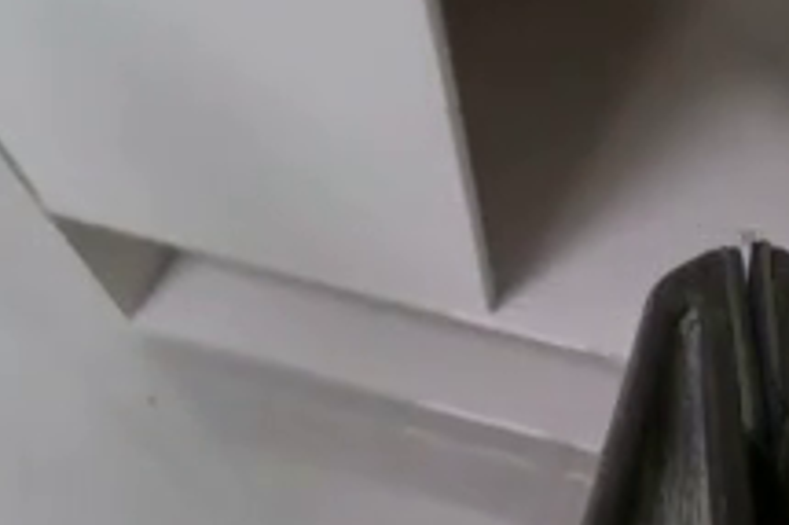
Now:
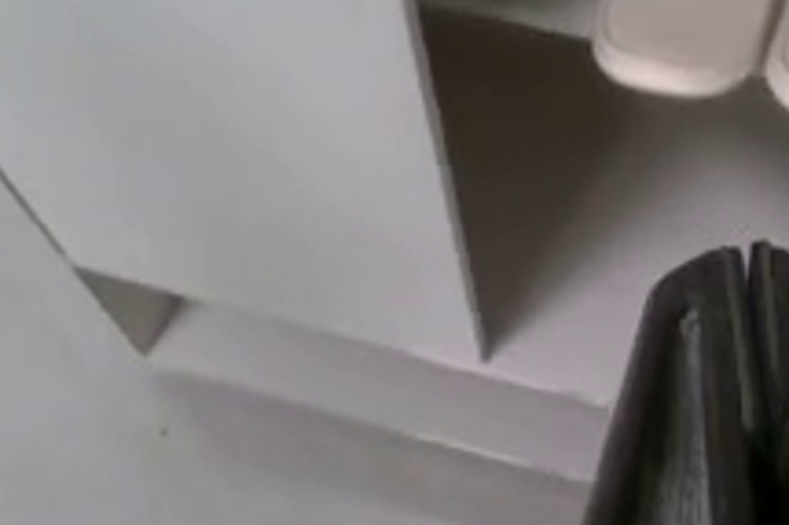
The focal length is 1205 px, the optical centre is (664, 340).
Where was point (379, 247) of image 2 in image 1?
[378, 176]
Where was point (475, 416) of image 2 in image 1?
[485, 379]
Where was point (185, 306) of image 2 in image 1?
[176, 260]
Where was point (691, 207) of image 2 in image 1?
[722, 151]
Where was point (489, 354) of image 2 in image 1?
[499, 306]
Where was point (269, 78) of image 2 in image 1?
out of view
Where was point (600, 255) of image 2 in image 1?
[622, 201]
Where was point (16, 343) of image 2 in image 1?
[0, 308]
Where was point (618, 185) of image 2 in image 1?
[642, 128]
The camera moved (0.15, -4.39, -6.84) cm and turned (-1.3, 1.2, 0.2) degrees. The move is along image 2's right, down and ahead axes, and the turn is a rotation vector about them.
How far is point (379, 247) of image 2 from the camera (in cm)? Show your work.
Same point in image 1: (378, 176)
Lens distortion: small
Without the rotation = (378, 176) rotated by (1.3, -1.2, -0.2) degrees = (350, 148)
Disparity in y = 148 − 247 = -99 px
Pixels from centre = 148 − 340 = -192 px
Depth = (focal length × move down − pixels from centre × move ahead) / disparity = (1205 × (-4.39) − (-192) × (-6.84)) / (-99) = (-5289.95 − 1313.28) / (-99) = -6603.23 / (-99) = 66.7 cm
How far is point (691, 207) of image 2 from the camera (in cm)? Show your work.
Same point in image 1: (722, 151)
Lens distortion: small
Without the rotation = (722, 151) rotated by (1.3, -1.2, -0.2) degrees = (696, 123)
Disparity in y = 123 − 207 = -84 px
Pixels from centre = 123 − 340 = -217 px
Depth = (focal length × move down − pixels from centre × move ahead) / disparity = (1205 × (-4.39) − (-217) × (-6.84)) / (-84) = (-5289.95 − 1484.28) / (-84) = -6774.23 / (-84) = 80.6 cm
